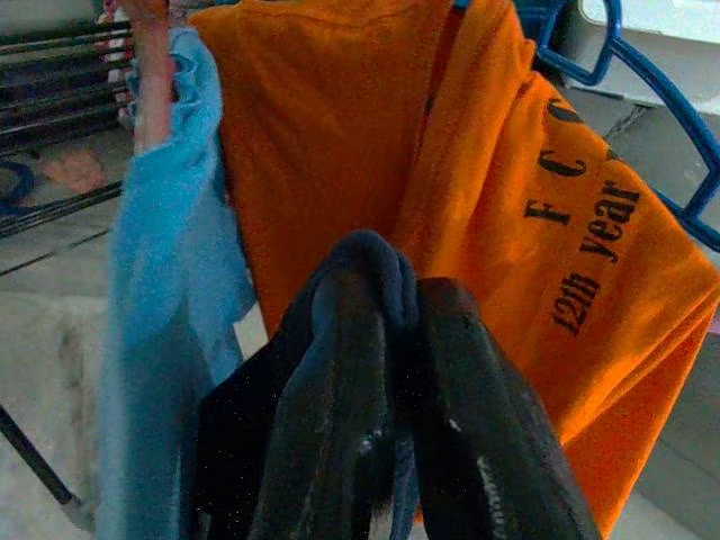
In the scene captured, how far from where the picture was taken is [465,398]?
6.1 cm

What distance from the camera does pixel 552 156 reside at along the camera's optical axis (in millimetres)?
248

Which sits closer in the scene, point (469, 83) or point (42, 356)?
point (469, 83)

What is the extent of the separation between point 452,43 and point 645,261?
0.153 meters

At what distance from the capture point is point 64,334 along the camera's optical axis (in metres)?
0.932

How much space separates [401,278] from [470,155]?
16.6 cm

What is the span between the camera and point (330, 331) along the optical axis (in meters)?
0.070

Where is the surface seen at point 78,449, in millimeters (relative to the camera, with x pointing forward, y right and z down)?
(775, -494, 311)

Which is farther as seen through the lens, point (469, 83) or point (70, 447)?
point (70, 447)

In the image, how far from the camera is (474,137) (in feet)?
0.751

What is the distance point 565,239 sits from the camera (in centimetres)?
25.3

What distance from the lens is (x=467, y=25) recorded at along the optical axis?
221 mm

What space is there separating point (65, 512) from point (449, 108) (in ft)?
2.735

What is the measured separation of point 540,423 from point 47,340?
43.07 inches

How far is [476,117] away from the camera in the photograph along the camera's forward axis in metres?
0.227

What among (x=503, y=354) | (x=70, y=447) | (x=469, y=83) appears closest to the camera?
(x=503, y=354)

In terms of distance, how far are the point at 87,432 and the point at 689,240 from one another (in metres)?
0.919

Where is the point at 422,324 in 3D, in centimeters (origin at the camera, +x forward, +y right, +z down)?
(7.5, 0.9, 0.9)

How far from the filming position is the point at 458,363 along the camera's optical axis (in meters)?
0.065

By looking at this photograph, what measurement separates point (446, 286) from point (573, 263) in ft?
0.658

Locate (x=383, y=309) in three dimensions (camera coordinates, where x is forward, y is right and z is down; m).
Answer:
(0.076, 0.003, 0.007)

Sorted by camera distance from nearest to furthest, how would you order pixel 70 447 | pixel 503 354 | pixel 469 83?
1. pixel 503 354
2. pixel 469 83
3. pixel 70 447
